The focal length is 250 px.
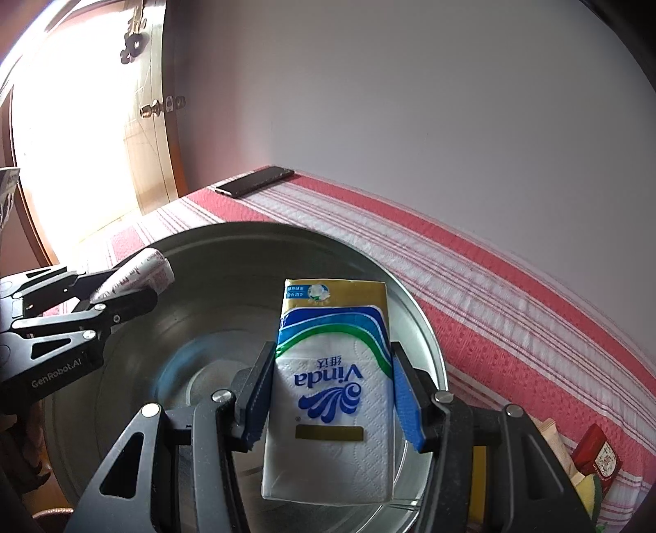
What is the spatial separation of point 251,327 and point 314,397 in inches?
4.94

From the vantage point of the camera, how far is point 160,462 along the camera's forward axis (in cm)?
4.4

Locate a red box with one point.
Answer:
(597, 459)

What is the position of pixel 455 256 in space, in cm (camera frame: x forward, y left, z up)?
(30.2, -16.4, 3.5)

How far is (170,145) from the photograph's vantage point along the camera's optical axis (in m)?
0.60

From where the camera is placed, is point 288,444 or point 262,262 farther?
point 262,262

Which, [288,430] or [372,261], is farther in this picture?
[372,261]

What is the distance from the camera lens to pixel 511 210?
294 millimetres

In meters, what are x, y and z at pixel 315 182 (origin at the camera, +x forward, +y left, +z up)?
(0.460, 0.028, 0.193)

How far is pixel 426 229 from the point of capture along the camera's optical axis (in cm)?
34.6

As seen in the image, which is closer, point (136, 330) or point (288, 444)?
point (288, 444)

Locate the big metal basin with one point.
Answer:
[418,312]

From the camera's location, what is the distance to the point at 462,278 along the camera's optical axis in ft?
0.88

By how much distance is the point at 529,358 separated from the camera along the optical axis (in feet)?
0.60

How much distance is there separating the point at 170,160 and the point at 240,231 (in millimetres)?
699

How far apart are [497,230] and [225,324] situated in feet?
1.28

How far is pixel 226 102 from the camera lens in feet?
1.74

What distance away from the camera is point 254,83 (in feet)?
1.45

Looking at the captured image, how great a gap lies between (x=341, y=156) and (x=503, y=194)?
0.973 feet
